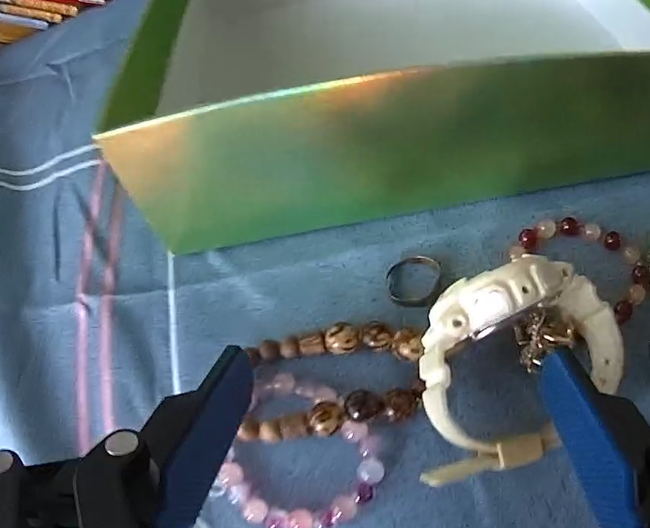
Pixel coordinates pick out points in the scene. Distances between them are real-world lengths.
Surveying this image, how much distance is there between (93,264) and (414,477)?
16.3cm

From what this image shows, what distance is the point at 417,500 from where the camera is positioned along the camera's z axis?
0.132 metres

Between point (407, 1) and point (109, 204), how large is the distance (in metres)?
0.228

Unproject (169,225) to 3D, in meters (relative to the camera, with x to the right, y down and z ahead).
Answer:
(-0.060, -0.014, 0.173)

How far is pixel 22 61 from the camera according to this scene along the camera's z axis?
1.066 ft

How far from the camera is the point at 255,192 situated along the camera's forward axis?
0.533 feet

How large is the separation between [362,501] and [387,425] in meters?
0.027

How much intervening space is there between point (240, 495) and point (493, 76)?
15.6cm

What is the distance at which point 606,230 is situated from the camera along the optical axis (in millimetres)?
169

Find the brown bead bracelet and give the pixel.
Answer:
(350, 376)

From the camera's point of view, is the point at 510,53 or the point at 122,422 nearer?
the point at 122,422

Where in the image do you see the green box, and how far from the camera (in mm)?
(434,148), 153 mm

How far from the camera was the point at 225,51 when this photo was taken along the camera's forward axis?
0.882 feet

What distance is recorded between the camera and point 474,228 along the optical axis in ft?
0.589

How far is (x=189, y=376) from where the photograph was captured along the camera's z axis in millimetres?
166

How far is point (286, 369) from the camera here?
161mm

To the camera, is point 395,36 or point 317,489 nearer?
point 317,489

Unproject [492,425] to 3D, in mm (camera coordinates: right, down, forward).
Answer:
(53, 54, 140)

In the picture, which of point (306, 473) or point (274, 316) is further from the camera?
point (274, 316)
